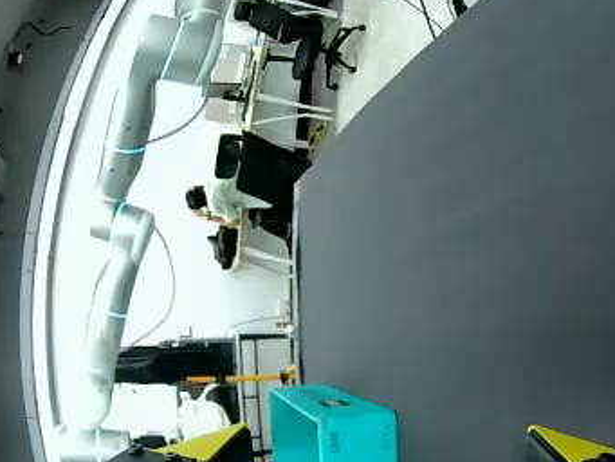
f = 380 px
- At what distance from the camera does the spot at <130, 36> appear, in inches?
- 146.1 in.
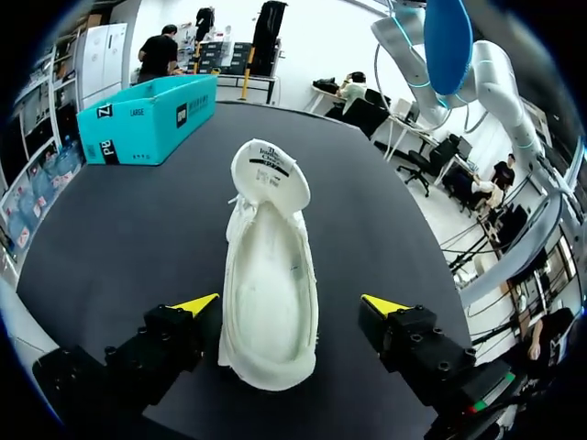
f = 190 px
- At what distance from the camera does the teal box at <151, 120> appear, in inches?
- 10.1 in.
